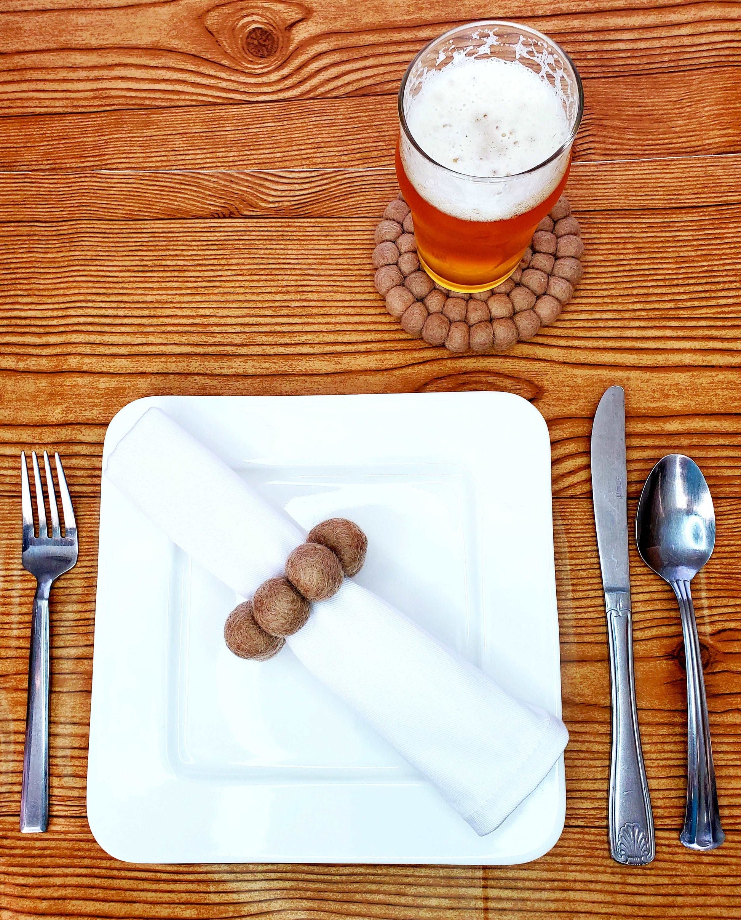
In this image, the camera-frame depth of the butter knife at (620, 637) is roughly 447mm.
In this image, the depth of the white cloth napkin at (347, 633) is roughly 393mm.
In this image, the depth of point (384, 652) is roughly 392mm.
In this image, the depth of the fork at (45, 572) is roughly 464mm.
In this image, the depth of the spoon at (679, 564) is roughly 457mm.
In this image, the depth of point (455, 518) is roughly 452mm.
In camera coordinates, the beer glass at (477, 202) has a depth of 399mm.
